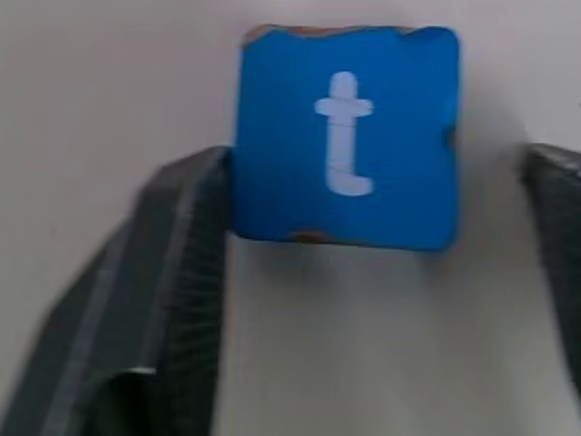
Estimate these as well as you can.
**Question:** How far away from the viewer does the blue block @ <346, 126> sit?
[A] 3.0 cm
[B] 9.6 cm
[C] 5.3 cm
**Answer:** [B] 9.6 cm

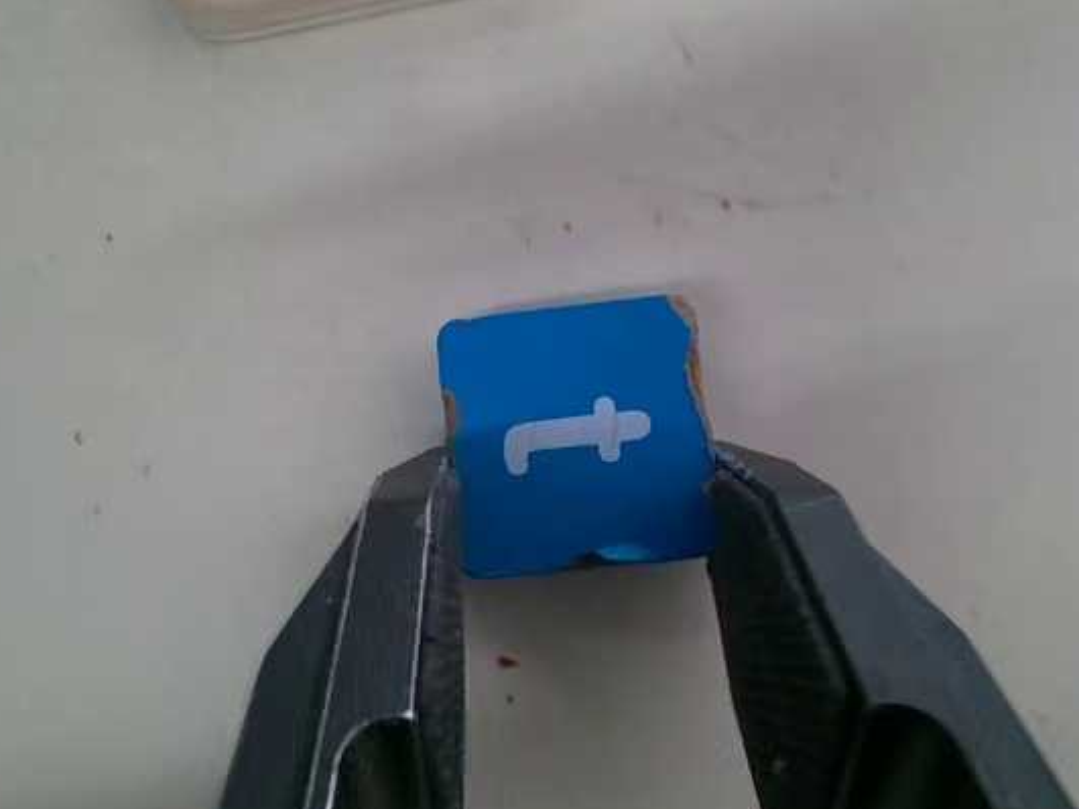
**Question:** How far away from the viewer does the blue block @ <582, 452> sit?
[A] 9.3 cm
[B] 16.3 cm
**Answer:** [A] 9.3 cm

